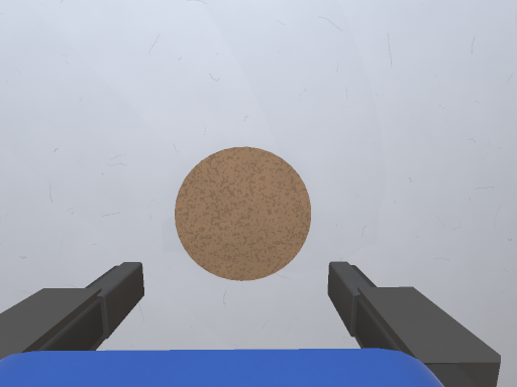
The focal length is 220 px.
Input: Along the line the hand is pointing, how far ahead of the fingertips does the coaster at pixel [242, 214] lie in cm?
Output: About 4.9cm, forward only.
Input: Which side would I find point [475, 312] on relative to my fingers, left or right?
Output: Right for point [475, 312].
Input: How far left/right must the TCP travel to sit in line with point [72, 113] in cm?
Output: Approximately 11.8cm to the left.
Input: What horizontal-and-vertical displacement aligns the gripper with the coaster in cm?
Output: About 0.1cm to the right and 2.4cm up.
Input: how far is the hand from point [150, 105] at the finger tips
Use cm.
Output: 13.2cm from the fingertips.
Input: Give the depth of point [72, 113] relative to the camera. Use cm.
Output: It's roughly 15.1cm from the lens.
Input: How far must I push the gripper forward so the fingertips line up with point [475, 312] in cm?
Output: Close to 6.0cm.
